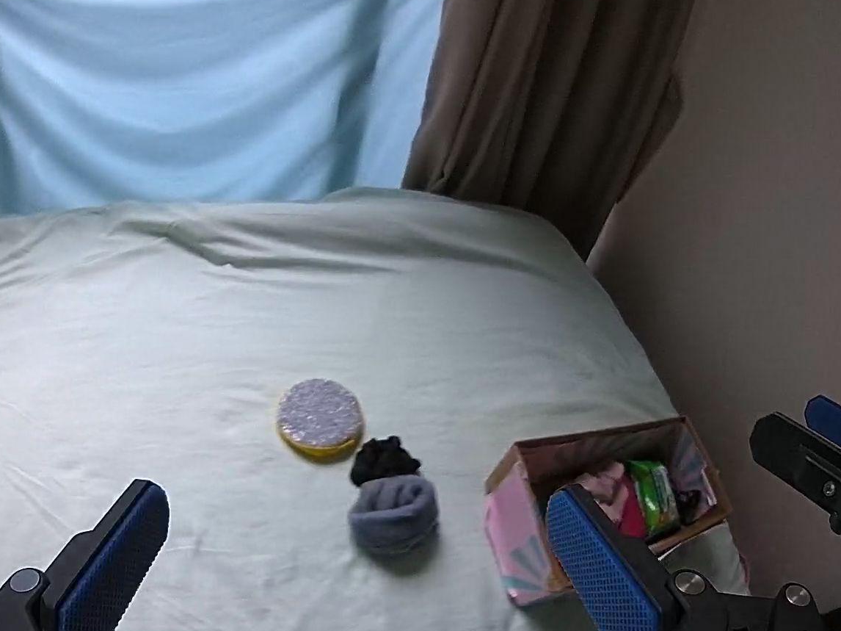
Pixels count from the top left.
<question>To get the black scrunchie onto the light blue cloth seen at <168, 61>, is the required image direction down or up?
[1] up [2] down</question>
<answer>1</answer>
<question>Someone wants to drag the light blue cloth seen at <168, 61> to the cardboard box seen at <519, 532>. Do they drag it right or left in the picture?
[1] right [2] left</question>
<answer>1</answer>
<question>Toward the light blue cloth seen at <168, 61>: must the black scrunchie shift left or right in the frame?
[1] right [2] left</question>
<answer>2</answer>
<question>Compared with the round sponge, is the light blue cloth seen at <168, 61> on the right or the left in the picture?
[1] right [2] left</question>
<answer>2</answer>
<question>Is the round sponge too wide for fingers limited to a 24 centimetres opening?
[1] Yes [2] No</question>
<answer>2</answer>
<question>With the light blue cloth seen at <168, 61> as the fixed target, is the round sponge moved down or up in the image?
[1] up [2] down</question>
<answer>1</answer>
